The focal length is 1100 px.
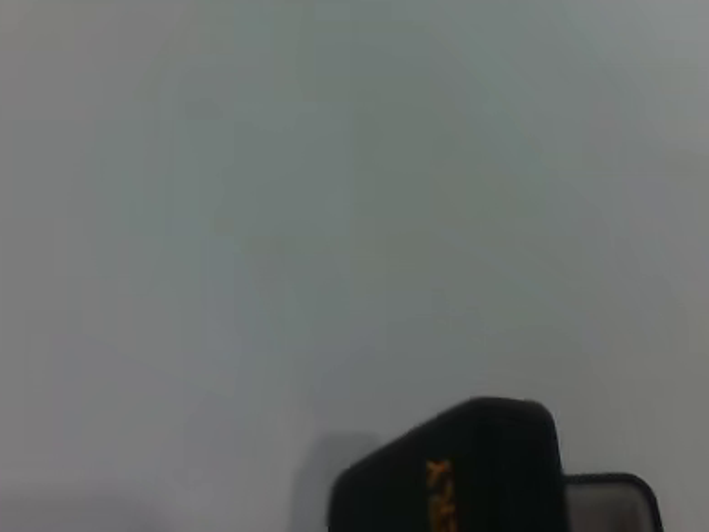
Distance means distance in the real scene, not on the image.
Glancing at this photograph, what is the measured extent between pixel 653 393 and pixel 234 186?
128 mm

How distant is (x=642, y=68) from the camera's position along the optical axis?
0.345 meters

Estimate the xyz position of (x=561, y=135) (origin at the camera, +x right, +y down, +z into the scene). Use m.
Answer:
(0.062, -0.039, 0.332)

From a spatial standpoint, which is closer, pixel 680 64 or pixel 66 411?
pixel 66 411

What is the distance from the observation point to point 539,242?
314mm

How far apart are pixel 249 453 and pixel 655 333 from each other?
0.114 metres

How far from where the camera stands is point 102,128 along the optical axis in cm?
32.1

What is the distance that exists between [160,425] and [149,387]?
0.011m

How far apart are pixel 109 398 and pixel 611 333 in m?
0.135

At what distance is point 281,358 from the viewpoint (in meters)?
0.293

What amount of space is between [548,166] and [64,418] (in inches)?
6.06

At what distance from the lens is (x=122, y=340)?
0.292m

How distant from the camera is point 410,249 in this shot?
31.0 cm

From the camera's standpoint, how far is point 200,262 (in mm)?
304

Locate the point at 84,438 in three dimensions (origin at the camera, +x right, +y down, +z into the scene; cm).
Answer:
(-6.8, 4.3, 28.0)

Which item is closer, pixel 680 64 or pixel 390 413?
pixel 390 413

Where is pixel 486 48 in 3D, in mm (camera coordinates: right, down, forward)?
(42, -68, 345)

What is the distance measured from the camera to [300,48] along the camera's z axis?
339 millimetres

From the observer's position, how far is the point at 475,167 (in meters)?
0.324
